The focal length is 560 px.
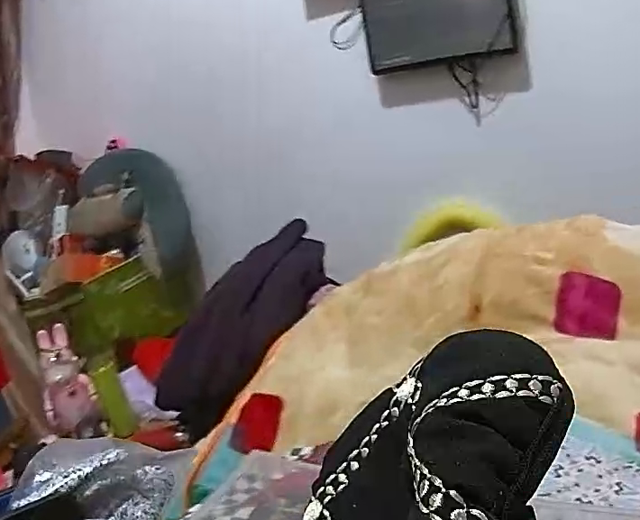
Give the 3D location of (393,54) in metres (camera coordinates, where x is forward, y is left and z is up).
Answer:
(1.432, -0.166, 0.559)

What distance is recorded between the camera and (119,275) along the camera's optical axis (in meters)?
1.728

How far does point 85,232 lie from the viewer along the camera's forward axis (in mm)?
1873

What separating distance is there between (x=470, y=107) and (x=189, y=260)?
1060 mm

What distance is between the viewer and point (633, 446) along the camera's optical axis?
45.4 centimetres

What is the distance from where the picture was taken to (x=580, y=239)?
0.718 meters

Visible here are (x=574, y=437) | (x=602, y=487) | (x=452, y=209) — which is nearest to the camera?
(x=602, y=487)

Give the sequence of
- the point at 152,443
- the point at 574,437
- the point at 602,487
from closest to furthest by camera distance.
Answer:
the point at 602,487 < the point at 574,437 < the point at 152,443

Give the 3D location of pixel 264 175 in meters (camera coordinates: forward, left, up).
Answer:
(1.797, 0.185, 0.276)

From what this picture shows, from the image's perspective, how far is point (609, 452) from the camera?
420 millimetres

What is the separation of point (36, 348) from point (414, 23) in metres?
1.552

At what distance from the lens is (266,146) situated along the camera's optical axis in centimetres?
176.4

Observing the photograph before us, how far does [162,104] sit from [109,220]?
1.404 feet

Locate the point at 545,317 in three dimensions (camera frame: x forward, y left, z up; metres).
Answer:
(0.669, -0.287, -0.069)

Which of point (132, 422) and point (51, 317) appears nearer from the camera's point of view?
point (132, 422)

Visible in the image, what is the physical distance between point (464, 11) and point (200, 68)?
878 millimetres

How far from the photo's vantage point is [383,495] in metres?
0.137

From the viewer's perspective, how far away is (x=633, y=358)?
57.1 cm

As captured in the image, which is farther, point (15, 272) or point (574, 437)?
point (15, 272)

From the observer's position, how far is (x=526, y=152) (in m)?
1.432

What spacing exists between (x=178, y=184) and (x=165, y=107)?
28.2cm

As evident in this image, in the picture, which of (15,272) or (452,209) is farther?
(15,272)

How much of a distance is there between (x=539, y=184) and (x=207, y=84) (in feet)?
3.600
